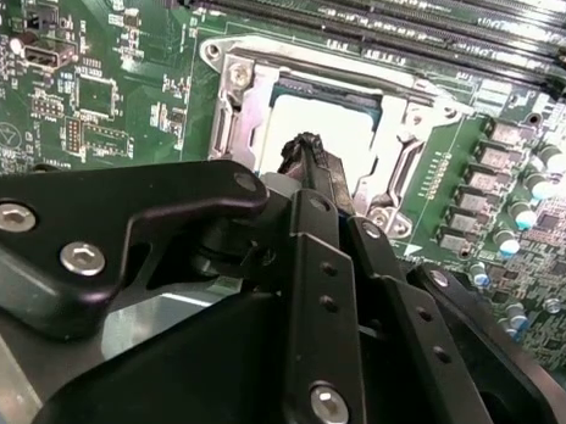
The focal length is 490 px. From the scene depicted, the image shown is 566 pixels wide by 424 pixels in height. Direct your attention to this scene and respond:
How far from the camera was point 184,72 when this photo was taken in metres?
0.190

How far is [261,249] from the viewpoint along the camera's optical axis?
0.114 meters

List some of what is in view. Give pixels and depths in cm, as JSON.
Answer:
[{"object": "cpu", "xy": [318, 113], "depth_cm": 18.5}]

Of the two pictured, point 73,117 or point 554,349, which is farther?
point 554,349

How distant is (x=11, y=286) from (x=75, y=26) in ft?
0.488

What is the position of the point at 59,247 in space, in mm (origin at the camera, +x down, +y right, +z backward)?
(5, -34, -73)

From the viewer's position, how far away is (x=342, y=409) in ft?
0.215

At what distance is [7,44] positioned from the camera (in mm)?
191

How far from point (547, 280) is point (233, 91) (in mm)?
166

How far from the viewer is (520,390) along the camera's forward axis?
3.83 inches

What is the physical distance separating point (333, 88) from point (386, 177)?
43mm

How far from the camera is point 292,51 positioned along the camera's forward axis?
18.0 cm

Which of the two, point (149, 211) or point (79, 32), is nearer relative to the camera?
point (149, 211)

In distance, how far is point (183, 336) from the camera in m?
0.075

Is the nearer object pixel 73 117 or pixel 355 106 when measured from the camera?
pixel 355 106

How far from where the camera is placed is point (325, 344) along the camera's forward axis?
7.5 centimetres

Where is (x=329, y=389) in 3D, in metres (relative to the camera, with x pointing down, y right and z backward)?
(0.025, 0.007, -0.068)

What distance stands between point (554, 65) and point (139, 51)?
154mm
